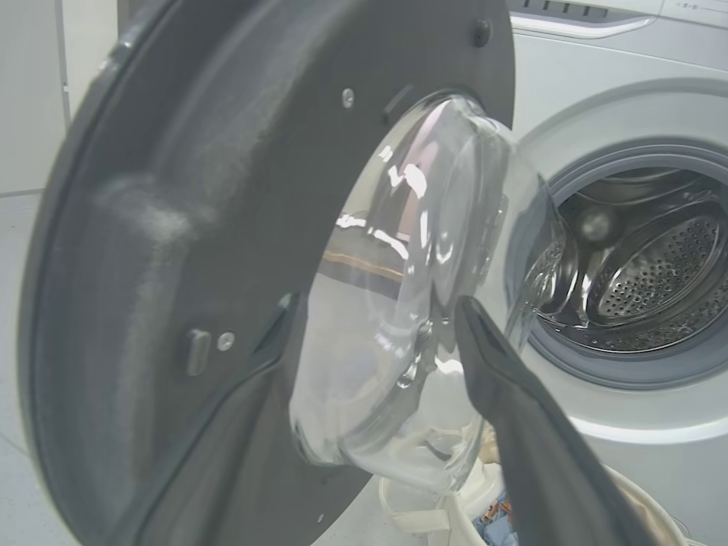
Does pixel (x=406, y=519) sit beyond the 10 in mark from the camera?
Yes.
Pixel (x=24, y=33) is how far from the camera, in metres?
1.267 m from the camera.
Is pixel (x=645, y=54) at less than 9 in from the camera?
No.
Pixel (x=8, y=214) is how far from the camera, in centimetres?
Pixel (x=8, y=214) sits about 142.3 cm away.
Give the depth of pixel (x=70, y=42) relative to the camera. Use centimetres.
144.1 cm or so.
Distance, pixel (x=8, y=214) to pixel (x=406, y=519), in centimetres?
roughly 175.9 cm
